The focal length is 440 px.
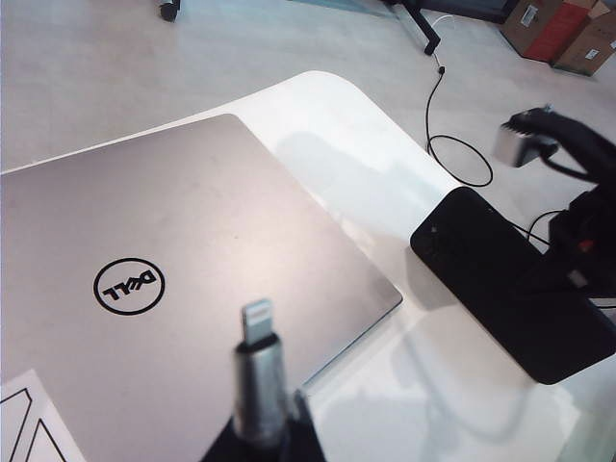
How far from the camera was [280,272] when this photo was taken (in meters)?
0.315

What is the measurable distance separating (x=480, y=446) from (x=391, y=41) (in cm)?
219.6

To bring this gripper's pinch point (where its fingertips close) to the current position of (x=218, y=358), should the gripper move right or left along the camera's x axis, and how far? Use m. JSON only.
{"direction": "left", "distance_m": 0.050}

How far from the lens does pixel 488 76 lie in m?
2.309

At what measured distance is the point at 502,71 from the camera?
241.7 centimetres

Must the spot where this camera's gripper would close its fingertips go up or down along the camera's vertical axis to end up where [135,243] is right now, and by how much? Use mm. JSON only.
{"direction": "up", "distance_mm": 31}

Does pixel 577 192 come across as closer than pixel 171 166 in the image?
No

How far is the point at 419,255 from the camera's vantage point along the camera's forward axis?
1.292ft

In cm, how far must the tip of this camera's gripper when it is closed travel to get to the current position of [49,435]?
18.1

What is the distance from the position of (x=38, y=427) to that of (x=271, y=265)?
0.534ft

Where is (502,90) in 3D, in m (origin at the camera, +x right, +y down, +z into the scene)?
(0.963, -0.729, 2.267)

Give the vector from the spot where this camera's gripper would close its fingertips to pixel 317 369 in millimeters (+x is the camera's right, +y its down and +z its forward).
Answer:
(10, 50, 187)

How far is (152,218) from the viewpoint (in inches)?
12.04

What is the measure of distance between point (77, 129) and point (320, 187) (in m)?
1.083

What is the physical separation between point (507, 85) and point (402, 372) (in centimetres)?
238.9

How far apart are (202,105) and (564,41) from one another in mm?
2237

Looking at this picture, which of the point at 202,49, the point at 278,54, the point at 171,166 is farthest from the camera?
the point at 278,54

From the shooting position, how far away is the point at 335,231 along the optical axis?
35.7cm

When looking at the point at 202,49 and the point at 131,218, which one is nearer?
the point at 131,218

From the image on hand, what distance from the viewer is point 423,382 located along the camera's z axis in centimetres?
32.2

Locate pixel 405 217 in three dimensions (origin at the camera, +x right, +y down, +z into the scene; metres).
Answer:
(0.087, -0.015, 0.425)

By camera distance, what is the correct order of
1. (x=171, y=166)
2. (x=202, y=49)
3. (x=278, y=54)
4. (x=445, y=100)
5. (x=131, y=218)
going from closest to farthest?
(x=131, y=218) → (x=171, y=166) → (x=202, y=49) → (x=278, y=54) → (x=445, y=100)

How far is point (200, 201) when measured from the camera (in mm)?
329

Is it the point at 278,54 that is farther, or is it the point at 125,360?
the point at 278,54

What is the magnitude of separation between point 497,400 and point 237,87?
1.466m

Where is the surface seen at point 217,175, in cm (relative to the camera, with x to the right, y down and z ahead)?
(-7.9, -4.5, 35.0)

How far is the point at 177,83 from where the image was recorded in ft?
4.866
